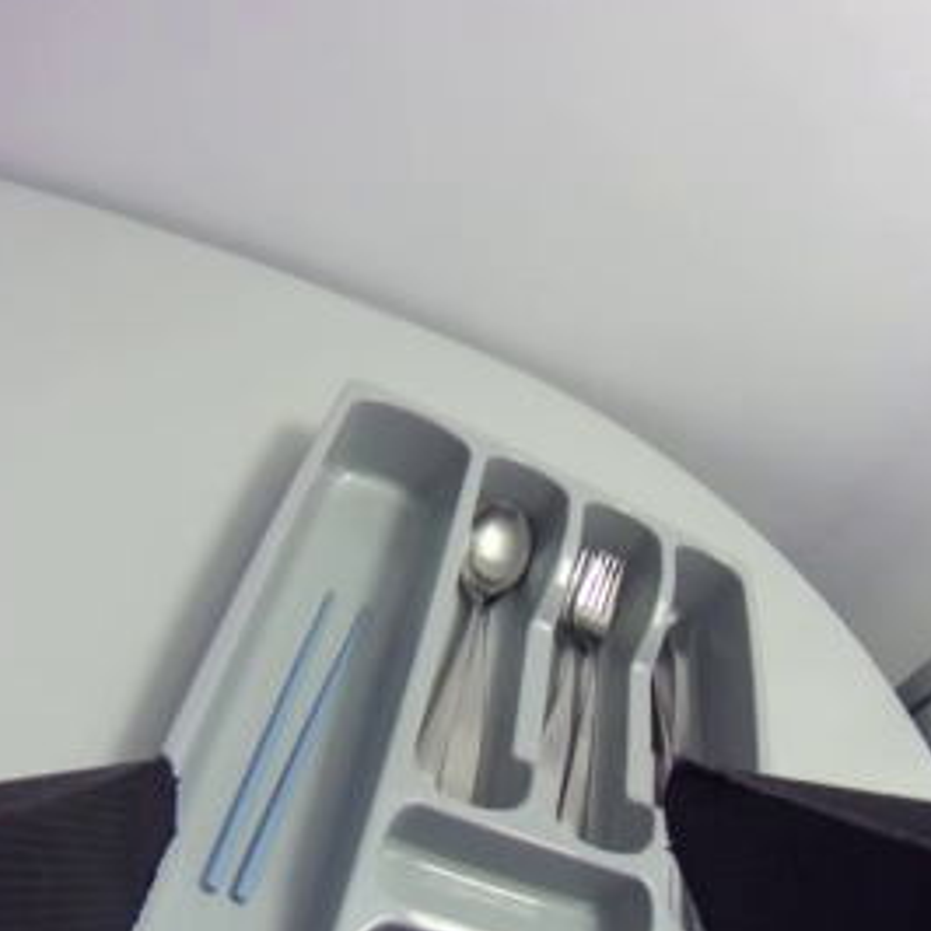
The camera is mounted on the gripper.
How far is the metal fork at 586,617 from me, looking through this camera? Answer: 47.4 cm.
